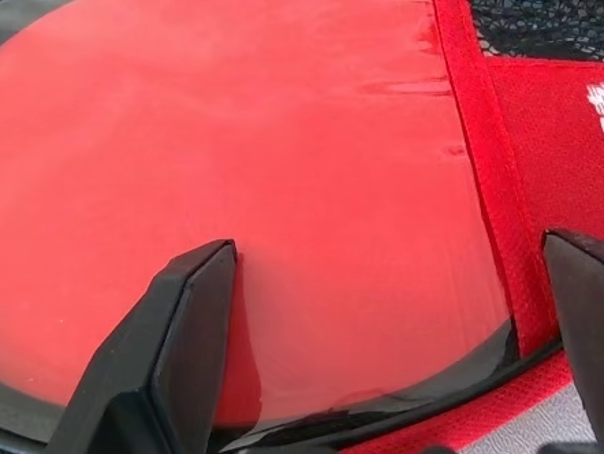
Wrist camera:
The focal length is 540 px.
The depth of the point at (101, 190) is 14.6 centimetres.
Measured from the camera, the point at (304, 11) is 17.5 centimetres away.
Between the point at (3, 218) and the point at (201, 319), the one that lies farther from the camera is the point at (3, 218).
Along the camera's viewing axis, the point at (10, 26) is 17.5 centimetres out.
The distance from the camera to the point at (517, 89) comes out to 15.7 centimetres.
From the viewpoint of this photo, the point at (379, 293) is 12.7 centimetres away.
